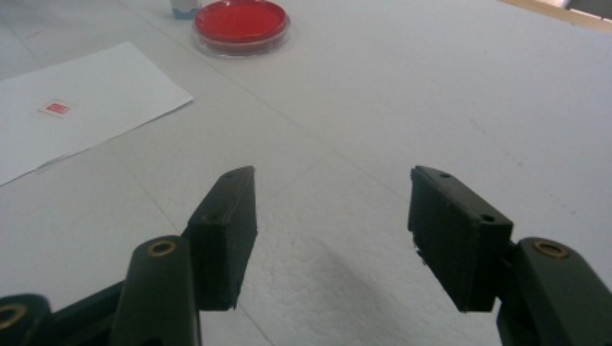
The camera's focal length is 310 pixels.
**how far away is pixel (36,94) from the camera in this shot
[centimeters] Roughly is fine. Just the number.**
21

**how far away is pixel (469,98) from the camera in this shot
[centimeters] Roughly is fine. Just the number.**
22

**how far away is pixel (583,129) from the camera in this shot
[centimeters] Roughly is fine. Just the number.**
20

